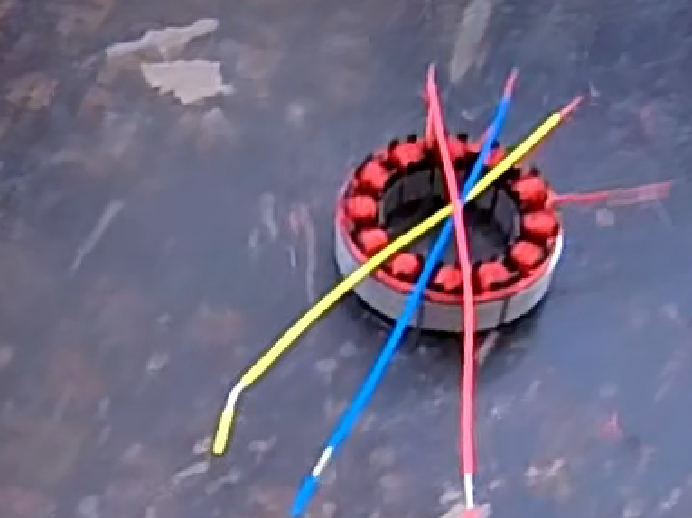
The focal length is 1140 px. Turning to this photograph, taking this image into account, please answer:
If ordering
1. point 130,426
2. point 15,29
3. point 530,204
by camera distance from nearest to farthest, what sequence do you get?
point 130,426 → point 530,204 → point 15,29

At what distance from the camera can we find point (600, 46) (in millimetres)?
562

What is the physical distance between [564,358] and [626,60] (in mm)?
180

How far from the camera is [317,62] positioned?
54.3cm

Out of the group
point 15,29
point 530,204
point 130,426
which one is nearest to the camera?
point 130,426

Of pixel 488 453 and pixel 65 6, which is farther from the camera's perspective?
pixel 65 6

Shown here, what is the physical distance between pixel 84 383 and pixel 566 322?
0.189m

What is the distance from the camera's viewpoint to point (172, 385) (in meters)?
0.423

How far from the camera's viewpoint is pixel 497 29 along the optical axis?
22.36 inches

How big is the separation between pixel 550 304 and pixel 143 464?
0.568 ft

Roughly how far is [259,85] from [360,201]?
0.110m

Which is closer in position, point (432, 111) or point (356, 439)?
point (356, 439)

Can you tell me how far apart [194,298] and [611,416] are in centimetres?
16.6

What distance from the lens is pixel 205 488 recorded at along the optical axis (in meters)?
0.397

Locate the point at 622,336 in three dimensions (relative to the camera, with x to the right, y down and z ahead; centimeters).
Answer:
(10.8, 3.0, 45.2)

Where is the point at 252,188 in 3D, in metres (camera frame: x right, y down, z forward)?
(-0.040, -0.030, 0.490)

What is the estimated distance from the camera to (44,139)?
19.70 inches

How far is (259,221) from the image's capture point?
479 millimetres

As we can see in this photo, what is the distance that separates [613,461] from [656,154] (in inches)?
6.45

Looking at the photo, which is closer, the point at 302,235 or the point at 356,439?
the point at 356,439

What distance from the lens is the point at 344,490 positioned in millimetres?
399

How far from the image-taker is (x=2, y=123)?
0.504m

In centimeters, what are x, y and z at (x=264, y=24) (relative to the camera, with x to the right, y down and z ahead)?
(-4.0, -11.5, 56.1)
